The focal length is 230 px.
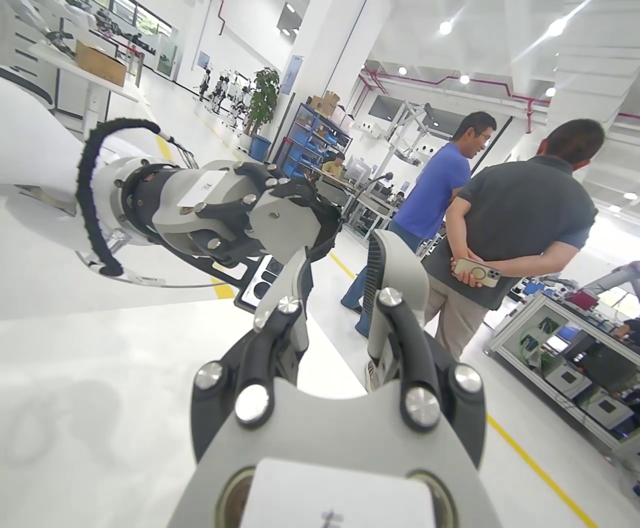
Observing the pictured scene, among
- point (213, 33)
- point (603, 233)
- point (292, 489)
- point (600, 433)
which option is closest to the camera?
point (292, 489)

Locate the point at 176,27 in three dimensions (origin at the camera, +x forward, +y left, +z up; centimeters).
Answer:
(531.5, 389.1, 524.8)

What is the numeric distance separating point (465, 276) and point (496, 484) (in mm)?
1296

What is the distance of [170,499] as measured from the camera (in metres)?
0.23

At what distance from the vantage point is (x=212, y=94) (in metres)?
5.79

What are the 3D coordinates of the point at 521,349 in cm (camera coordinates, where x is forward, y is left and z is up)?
(252.7, -207.2, -116.1)

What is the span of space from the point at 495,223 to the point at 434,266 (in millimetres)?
337

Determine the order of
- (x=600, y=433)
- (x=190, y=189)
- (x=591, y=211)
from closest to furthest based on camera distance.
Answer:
1. (x=190, y=189)
2. (x=591, y=211)
3. (x=600, y=433)

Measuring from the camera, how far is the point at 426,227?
1447 mm

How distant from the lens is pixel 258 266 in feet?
0.79

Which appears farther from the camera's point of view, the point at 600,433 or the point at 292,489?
the point at 600,433

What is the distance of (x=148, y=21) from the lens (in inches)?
200.40

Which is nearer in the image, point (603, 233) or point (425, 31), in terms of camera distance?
point (603, 233)

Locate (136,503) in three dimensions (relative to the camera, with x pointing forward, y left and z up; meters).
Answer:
(0.214, 0.198, -0.251)

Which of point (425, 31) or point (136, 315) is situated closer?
point (136, 315)

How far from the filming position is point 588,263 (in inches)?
151.95

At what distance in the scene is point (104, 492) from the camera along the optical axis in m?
0.21

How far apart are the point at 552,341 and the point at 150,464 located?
145.85 inches

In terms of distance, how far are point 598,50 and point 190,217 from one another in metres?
4.22

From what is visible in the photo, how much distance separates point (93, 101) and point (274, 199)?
303.8cm

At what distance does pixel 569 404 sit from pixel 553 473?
1166 millimetres

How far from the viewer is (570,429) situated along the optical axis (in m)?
2.24

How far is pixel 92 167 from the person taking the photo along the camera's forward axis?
11.5cm
